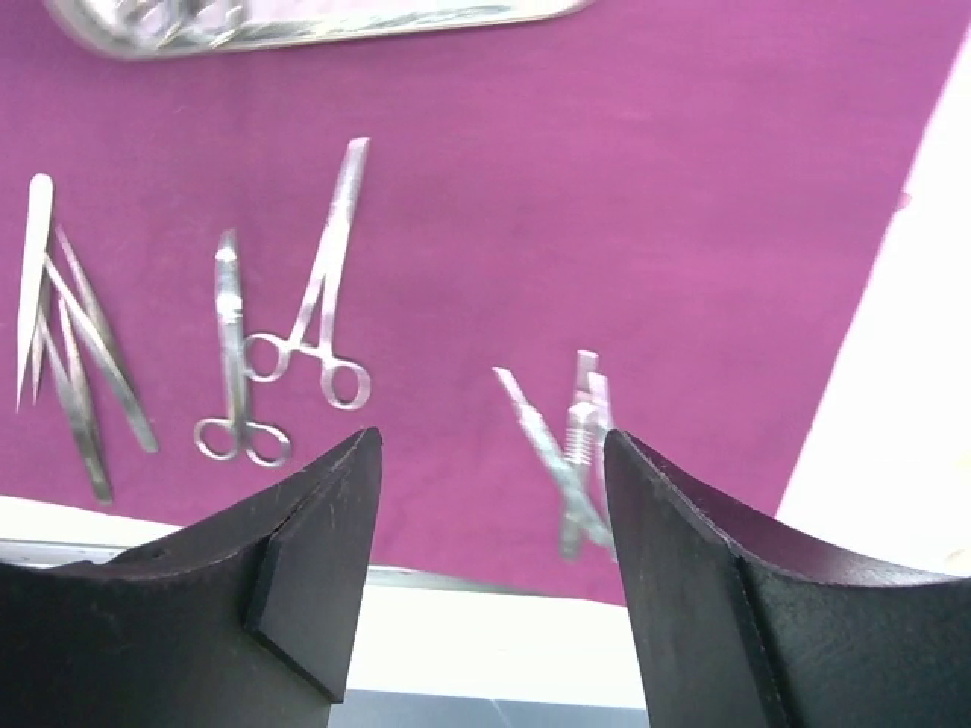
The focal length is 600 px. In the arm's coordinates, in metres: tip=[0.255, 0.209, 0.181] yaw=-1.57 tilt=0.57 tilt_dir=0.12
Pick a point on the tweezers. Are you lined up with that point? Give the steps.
Tweezers: pixel (75, 364)
Where the gripper would land: (519, 307)
Gap right in the image ~ -0.251 m
Gap up in the image ~ -0.037 m
Image right, in the arm's axes = (cos(yaw), sin(yaw)) = (cos(-1.57), sin(-1.57)) = (0.001, -1.000)
Image up, in the arm's axes = (-sin(yaw), cos(yaw)) = (1.000, 0.001)
Move = gap right * image right + gap up * image up = -0.251 * (0.001, -1.000) + (-0.037) * (1.000, 0.001) = (-0.037, 0.251) m
Goal = tip + move = (0.255, 0.209) + (-0.037, 0.251) = (0.218, 0.460) m
Length of the move = sqrt((-0.037)**2 + 0.251**2) = 0.254 m
Lined up (within 0.02 m)? 0.254 >= 0.02, so no
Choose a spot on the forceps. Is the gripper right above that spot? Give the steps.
Forceps: pixel (310, 287)
Where the gripper would land: (519, 307)
Gap right in the image ~ -0.109 m
Gap up in the image ~ 0.009 m
Image right, in the arm's axes = (cos(yaw), sin(yaw)) = (cos(-1.57), sin(-1.57)) = (0.001, -1.000)
Image up, in the arm's axes = (-sin(yaw), cos(yaw)) = (1.000, 0.001)
Move = gap right * image right + gap up * image up = -0.109 * (0.001, -1.000) + 0.009 * (1.000, 0.001) = (0.009, 0.109) m
Goal = tip + move = (0.255, 0.209) + (0.009, 0.109) = (0.264, 0.318) m
Length of the move = sqrt(0.009**2 + 0.109**2) = 0.109 m
Lined up (within 0.02 m)? 0.109 >= 0.02, so no
